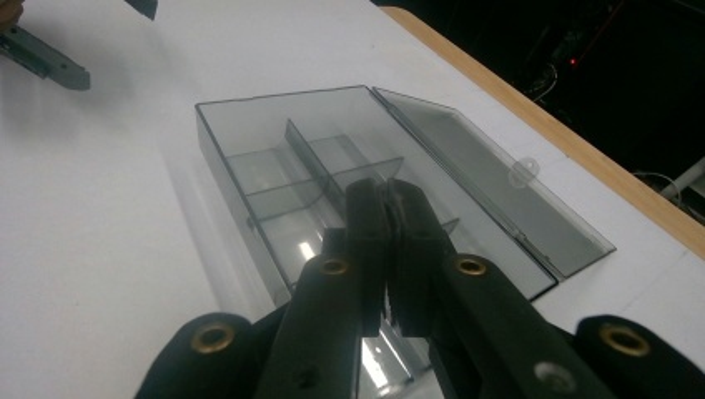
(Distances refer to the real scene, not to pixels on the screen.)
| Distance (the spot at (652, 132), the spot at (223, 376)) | 168 cm |
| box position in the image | (333, 192) |
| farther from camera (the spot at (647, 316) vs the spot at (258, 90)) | The spot at (258, 90) |
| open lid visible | 1 |
